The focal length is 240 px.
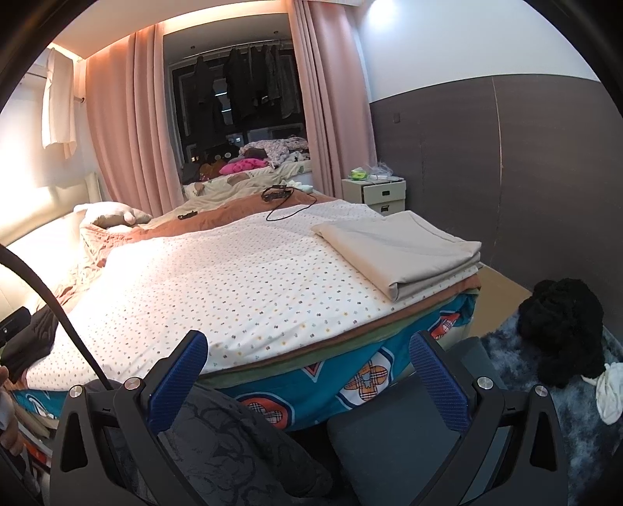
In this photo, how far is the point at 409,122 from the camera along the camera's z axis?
1.48 metres

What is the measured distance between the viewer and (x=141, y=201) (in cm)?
154.1

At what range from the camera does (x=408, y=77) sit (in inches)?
51.40

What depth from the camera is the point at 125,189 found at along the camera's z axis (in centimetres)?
145.4
